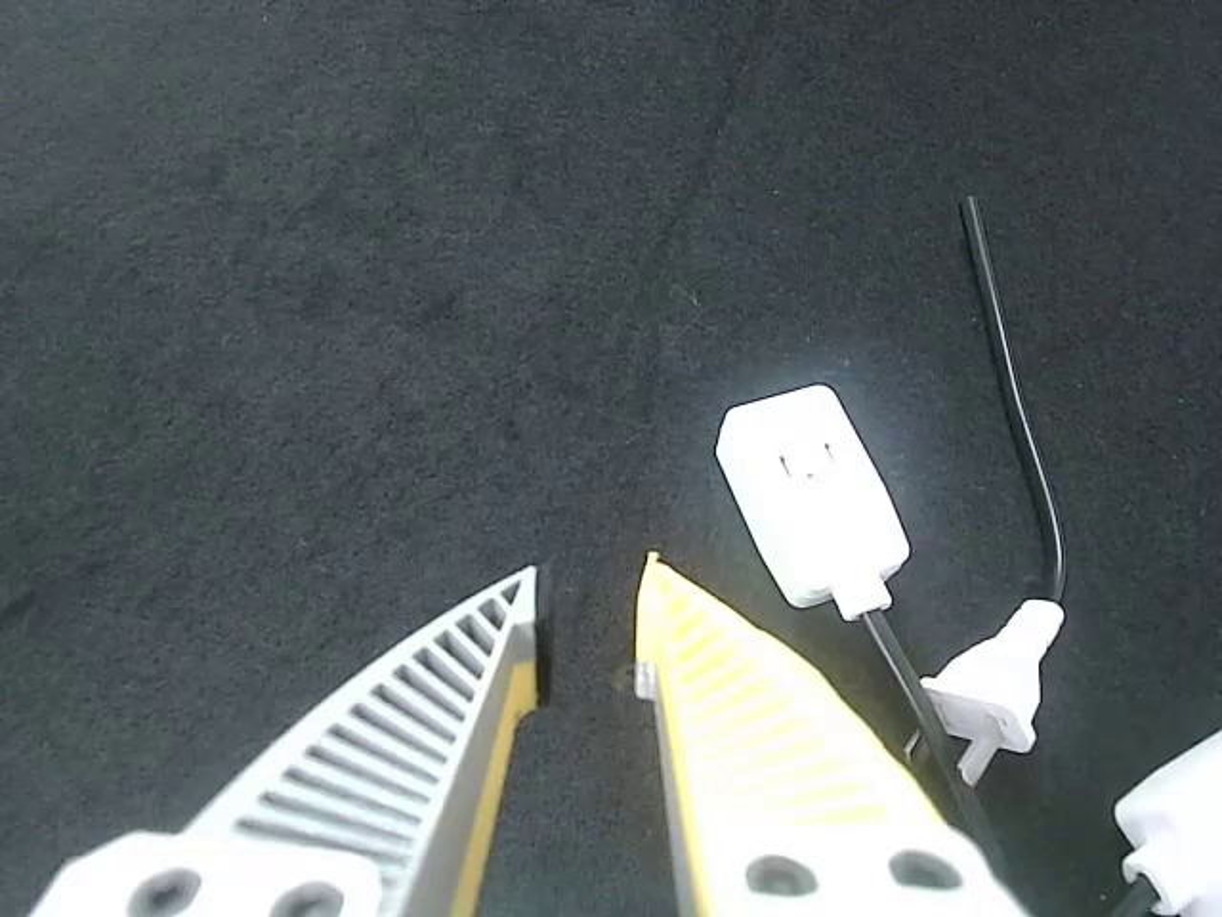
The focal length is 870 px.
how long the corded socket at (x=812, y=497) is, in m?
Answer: around 0.055 meters
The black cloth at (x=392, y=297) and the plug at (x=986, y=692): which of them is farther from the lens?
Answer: the black cloth
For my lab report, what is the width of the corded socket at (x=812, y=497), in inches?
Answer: around 1.3 inches
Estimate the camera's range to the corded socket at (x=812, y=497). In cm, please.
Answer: around 20.3 centimeters
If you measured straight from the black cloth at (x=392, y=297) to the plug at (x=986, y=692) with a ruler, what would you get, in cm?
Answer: around 18.3 centimeters
